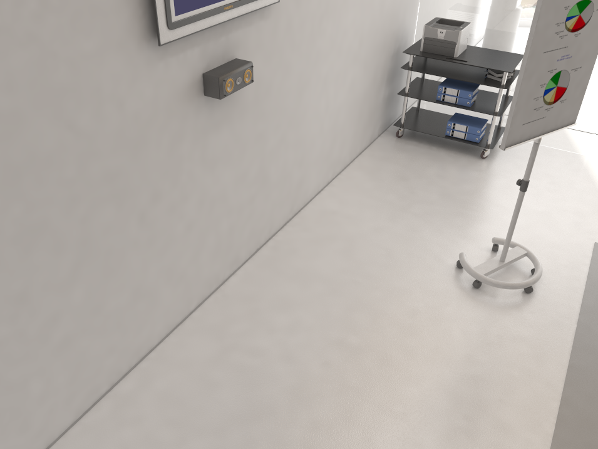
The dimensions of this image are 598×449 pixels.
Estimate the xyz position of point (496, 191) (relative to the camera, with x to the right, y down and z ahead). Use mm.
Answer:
(1685, -281, 4749)

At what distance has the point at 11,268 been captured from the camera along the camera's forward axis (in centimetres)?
216

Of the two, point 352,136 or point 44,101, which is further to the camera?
point 352,136

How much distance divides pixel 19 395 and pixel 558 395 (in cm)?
268

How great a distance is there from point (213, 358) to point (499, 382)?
159 centimetres

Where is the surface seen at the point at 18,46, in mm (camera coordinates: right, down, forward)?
(-967, -614, 1916)

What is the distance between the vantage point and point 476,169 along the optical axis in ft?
16.6

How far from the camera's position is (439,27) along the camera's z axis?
4997 millimetres

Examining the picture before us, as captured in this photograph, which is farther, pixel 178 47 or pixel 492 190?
pixel 492 190

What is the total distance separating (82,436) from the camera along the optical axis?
2704 millimetres

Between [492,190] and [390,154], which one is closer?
[492,190]

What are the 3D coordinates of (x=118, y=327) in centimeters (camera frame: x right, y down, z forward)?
(-93, 53, 286)

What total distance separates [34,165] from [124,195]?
21.0 inches

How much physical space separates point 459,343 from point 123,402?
1914mm

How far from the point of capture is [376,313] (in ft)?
11.4

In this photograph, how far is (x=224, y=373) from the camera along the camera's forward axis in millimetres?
3050

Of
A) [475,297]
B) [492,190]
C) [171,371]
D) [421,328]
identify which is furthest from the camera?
[492,190]

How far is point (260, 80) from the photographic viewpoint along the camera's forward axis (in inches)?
132

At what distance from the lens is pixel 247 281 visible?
12.1ft

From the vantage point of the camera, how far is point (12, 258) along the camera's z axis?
215cm

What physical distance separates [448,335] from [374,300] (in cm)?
51

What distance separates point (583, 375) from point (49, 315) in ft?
9.17

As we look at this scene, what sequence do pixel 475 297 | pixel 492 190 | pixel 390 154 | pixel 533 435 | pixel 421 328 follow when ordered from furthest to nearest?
1. pixel 390 154
2. pixel 492 190
3. pixel 475 297
4. pixel 421 328
5. pixel 533 435
